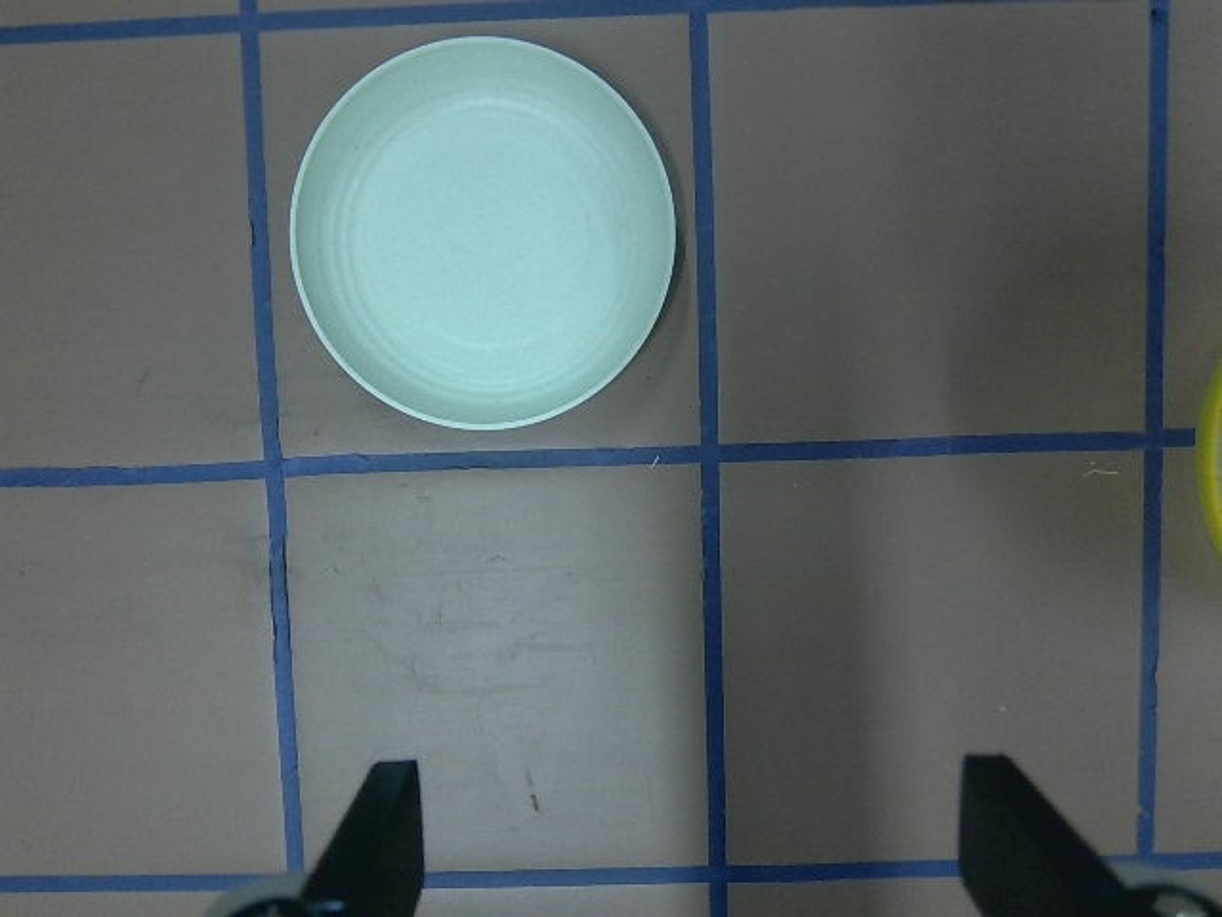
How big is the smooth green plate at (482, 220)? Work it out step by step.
Physical size ≈ 19.8 cm
Opposite edges: (483, 39), (483, 426)
Apparent size = 426 - 39 = 387 px
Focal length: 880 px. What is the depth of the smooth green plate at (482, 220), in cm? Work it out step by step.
Distance = focal length × physical size / apparent size = 880 × 19.8 / 387 = 45.0 cm
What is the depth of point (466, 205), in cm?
47.7
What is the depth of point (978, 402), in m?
0.483
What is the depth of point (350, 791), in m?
0.506
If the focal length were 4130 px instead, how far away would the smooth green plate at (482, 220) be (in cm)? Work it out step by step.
Distance = focal length × physical size / apparent size = 4130 × 19.8 / 387 = 211.3 cm
